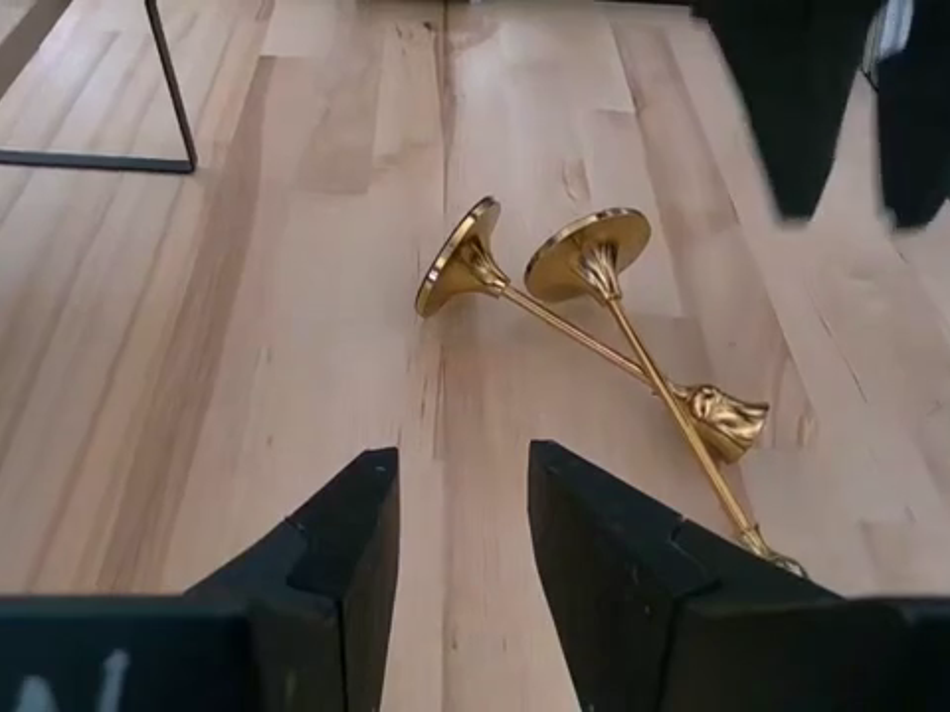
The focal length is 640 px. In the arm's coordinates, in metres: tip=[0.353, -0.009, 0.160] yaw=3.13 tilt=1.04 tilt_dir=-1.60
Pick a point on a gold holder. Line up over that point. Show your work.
Gold holder: at (727, 418)
Spot straight below the gripper: (423, 693)
Error right in the image ≈ 0.133 m
Error up in the image ≈ 0.105 m
Image right, in the arm's axes = (cos(yaw), sin(yaw)) = (cos(3.13), sin(3.13)) = (-1.000, 0.012)
Image up, in the arm's axes = (-sin(yaw), cos(yaw)) = (-0.012, -1.000)
Move = error right × image right + error up × image up = 0.133 × (-1.000, 0.012) + 0.105 × (-0.012, -1.000) = (-0.134, -0.103) m
Goal = tip + move = (0.353, -0.009) + (-0.134, -0.103) = (0.219, -0.112) m
Distance to move = √((-0.134)² + (-0.103)²) = 0.169 m
Lined up before the move (within 0.02 m)? 0.169 ≥ 0.02, so no
